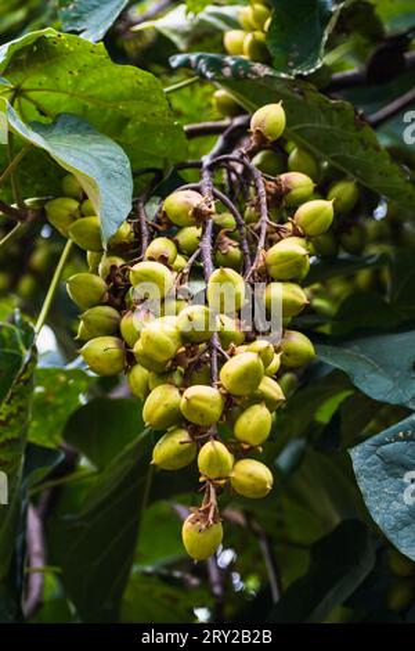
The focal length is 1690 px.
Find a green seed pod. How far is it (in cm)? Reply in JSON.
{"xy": [226, 291], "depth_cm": 109.2}
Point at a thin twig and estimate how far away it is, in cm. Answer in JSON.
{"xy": [33, 564], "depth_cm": 175.9}
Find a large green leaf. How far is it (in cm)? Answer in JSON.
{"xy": [103, 532], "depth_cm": 156.9}
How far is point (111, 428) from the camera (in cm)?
167.7
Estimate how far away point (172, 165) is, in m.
1.318
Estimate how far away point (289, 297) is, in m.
1.133
